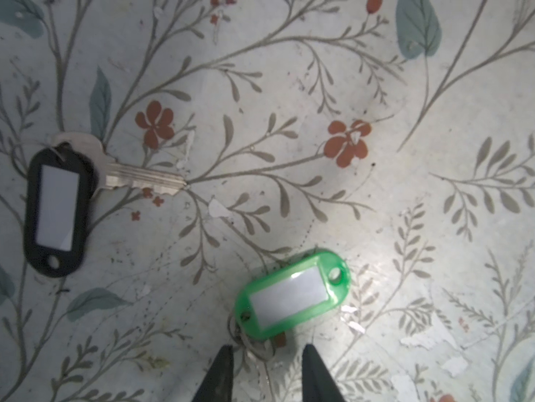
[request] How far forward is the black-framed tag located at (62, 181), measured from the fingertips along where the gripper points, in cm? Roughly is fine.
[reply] 3 centimetres
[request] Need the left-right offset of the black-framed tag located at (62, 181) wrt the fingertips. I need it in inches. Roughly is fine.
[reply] left: 3 inches
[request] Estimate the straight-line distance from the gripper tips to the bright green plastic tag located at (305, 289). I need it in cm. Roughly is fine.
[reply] 3 centimetres
